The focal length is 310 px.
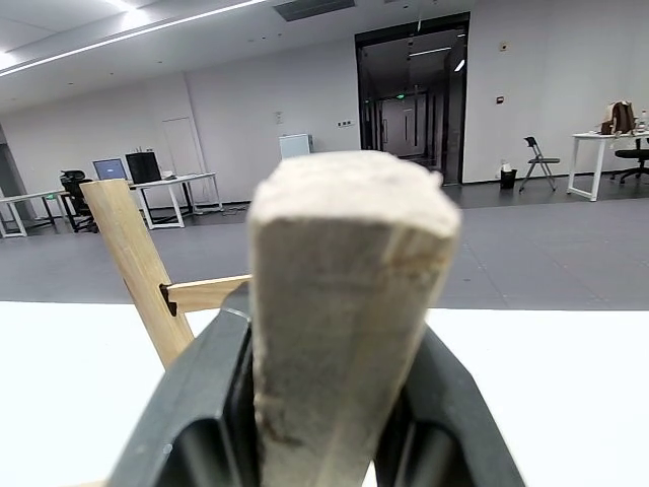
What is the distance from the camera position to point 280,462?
2.52 inches

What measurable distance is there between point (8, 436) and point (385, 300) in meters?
0.402

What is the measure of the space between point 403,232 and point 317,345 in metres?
0.024

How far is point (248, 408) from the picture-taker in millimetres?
59

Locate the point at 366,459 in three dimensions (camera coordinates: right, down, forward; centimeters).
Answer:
(0.9, 4.1, 6.4)

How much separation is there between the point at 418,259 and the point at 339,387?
0.093 feet

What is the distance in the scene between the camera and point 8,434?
0.274 metres

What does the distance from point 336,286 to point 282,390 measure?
24mm

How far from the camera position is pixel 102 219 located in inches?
8.86

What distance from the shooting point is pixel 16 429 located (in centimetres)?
27.9

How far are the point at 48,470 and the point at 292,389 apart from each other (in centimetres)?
31.3

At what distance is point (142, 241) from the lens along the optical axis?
0.236 m

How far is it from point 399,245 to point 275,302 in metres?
0.022

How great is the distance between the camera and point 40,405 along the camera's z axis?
306 millimetres

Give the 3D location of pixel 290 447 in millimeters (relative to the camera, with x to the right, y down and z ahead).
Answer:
(-6, 38, 62)

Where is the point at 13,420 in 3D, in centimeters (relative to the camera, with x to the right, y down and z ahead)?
(-29.9, 15.4, 29.0)

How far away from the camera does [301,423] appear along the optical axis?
0.198 feet

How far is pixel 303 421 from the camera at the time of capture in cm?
6.0
